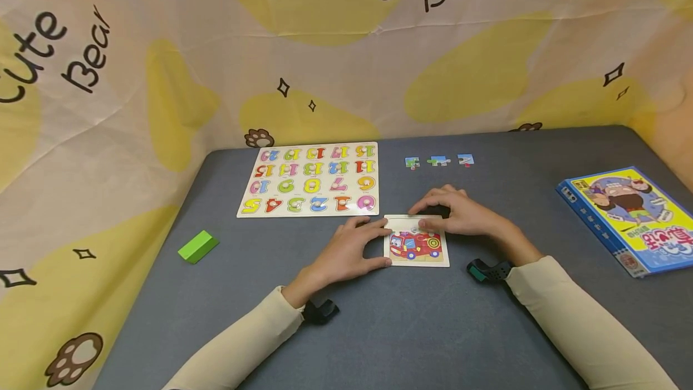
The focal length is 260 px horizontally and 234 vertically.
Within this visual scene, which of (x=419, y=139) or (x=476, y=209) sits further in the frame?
(x=419, y=139)

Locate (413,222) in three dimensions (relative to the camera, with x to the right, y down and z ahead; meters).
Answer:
(0.128, 0.058, 0.501)

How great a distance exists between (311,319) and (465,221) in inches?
11.63

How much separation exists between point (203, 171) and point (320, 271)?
1.526 ft

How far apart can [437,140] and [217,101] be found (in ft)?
1.670

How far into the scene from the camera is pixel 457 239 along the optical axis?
46.5 centimetres

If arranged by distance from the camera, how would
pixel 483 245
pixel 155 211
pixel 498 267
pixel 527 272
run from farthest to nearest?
1. pixel 155 211
2. pixel 483 245
3. pixel 498 267
4. pixel 527 272

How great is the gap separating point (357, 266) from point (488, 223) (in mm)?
213

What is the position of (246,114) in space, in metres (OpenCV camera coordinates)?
(-0.229, -0.206, 0.606)

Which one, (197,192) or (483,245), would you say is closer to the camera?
(483,245)

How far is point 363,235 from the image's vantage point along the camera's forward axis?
1.410ft

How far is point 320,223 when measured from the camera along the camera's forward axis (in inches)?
20.75

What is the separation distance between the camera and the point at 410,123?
59.4 cm

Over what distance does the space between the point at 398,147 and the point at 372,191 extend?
0.153 meters

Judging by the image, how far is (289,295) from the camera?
1.205 ft

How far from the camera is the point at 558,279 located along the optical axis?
33.5 cm

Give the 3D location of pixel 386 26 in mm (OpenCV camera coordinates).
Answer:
(65, -303, 422)

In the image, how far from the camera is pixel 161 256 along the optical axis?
0.536 meters

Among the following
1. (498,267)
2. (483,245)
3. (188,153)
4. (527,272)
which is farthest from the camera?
(188,153)

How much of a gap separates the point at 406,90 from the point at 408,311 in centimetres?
44.6

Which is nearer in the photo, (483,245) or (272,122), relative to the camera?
(483,245)

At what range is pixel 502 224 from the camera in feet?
1.282

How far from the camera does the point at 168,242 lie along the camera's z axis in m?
0.556
